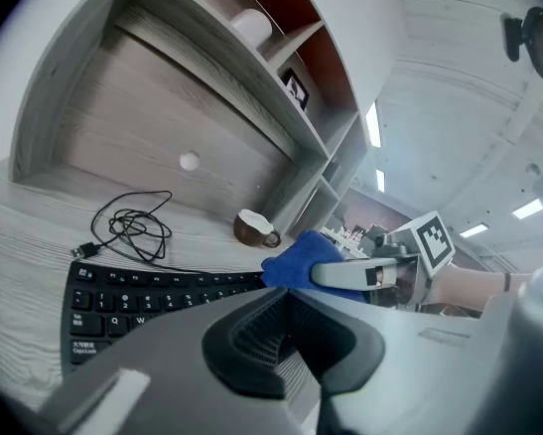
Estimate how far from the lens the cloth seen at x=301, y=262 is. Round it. The camera is 7 inches from the cloth seen at x=301, y=262.
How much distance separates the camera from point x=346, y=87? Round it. Approximately 13 inches.
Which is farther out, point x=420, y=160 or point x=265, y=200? Point x=420, y=160 is further.
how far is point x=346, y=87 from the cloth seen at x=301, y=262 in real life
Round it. My estimate is 20 inches.
